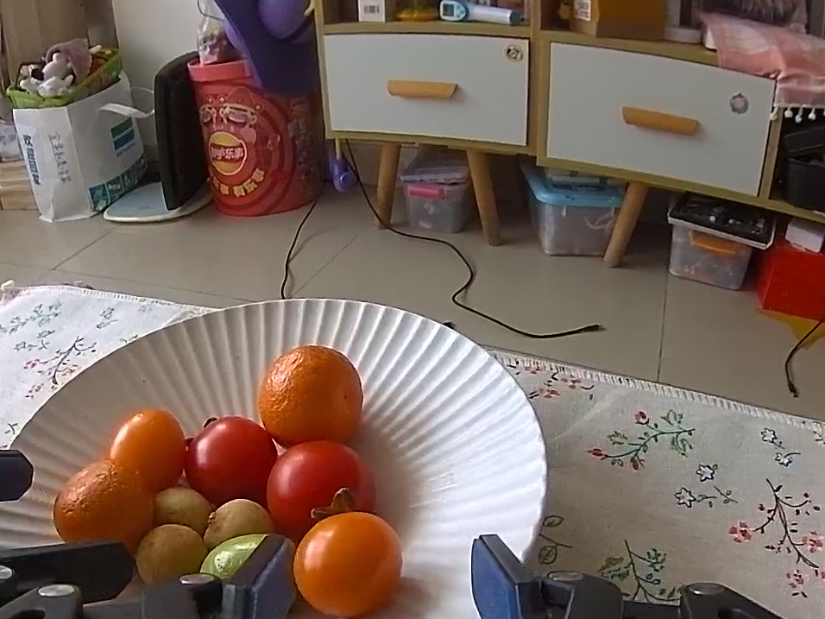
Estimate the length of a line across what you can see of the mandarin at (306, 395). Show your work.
True size ≈ 3.9 cm
Endpoints: (258, 399), (361, 391)
Size in the image = √((361 - 258)² + (399 - 391)²) = 103 px
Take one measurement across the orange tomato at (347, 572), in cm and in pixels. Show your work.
True size ≈ 3.0 cm
Endpoints: (347, 513), (347, 616)
Size in the image = 616 - 513 = 103 px
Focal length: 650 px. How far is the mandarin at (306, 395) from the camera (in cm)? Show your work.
Distance from the camera = focal length · true size / size in the image = 650 · 3.9 / 103 = 24.6 cm
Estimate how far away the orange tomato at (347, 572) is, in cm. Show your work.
Distance from the camera = focal length · true size / size in the image = 650 · 3.0 / 103 = 18.9 cm
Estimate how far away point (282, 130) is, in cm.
120.7
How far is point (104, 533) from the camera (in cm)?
19.3
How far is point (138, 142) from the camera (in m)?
1.435
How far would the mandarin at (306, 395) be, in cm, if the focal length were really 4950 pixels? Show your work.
Distance from the camera = focal length · true size / size in the image = 4950 · 3.9 / 103 = 187.4 cm
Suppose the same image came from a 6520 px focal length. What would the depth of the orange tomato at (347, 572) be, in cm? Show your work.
Distance from the camera = focal length · true size / size in the image = 6520 · 3.0 / 103 = 189.9 cm
